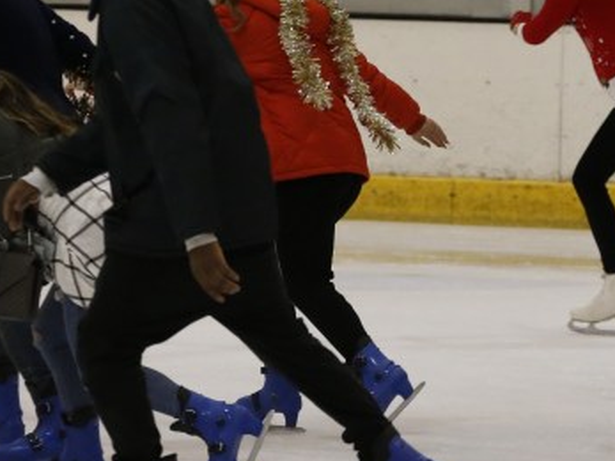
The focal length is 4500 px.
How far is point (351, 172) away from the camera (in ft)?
39.5

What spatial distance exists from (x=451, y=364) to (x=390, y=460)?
6049 mm

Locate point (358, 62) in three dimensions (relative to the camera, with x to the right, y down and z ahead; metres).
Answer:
(0.14, -0.46, 12.27)

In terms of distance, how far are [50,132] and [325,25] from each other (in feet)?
6.08

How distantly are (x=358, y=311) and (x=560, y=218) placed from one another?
24.5 ft

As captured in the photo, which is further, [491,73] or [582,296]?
[491,73]

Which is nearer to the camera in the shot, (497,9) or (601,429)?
(601,429)

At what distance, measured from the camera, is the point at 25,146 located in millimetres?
10057

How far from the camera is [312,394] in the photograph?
8.52 m

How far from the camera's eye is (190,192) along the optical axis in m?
7.87

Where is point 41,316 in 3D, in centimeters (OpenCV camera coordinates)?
(-59, 19, 1002)

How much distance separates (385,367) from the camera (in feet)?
38.5

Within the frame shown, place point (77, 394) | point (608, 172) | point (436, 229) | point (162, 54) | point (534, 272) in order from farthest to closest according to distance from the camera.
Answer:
point (436, 229)
point (534, 272)
point (608, 172)
point (77, 394)
point (162, 54)

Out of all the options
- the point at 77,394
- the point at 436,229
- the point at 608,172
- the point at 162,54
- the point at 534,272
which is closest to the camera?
the point at 162,54

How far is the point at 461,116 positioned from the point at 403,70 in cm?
45

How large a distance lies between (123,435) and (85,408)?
142 centimetres

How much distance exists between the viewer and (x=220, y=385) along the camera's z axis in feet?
43.7

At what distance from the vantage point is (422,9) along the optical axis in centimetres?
2811

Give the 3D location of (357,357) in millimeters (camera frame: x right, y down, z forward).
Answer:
(130, 331, 11757)

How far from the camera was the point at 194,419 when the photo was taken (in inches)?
393

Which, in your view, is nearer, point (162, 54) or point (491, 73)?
point (162, 54)

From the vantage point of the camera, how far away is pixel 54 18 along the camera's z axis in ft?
36.9

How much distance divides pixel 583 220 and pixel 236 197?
52.5 feet
